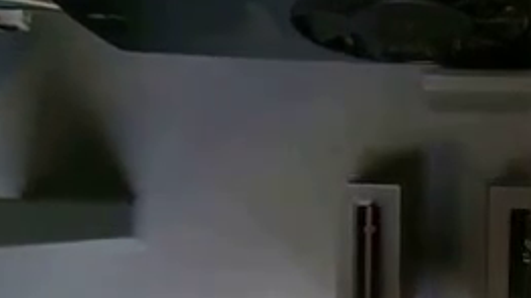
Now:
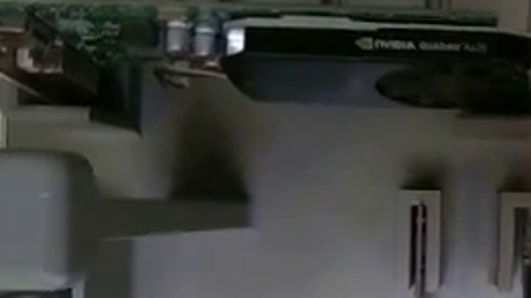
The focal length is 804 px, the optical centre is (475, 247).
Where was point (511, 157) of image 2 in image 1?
[506, 135]
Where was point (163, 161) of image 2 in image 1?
[10, 143]
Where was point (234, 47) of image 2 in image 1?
out of view
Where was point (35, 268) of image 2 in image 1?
out of view
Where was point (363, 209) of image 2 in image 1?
[295, 212]
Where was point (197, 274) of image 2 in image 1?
out of view
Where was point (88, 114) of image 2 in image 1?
out of view
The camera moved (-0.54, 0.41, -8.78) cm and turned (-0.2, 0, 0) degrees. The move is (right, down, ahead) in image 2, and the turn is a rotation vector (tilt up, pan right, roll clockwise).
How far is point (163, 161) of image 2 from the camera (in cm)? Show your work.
Same point in image 1: (10, 143)
Lens distortion: small
With the camera's turn undone = (10, 143) rotated by (0.2, 0, 0) degrees = (10, 140)
Parallax in x = 10 - 163 = -153 px
Pixels from centre = 10 - 475 = -465 px
Depth = (focal length * move right - pixels from centre * move ahead) / parallax = (804 * (-0.54) - (-465) * (-8.78)) / (-153) = (-434.16 - 4082.7) / (-153) = -4516.86 / (-153) = 29.5 cm
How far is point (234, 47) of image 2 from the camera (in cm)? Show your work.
Same point in image 1: out of view, so can't triangulate
Depth ≈ 22.2 cm
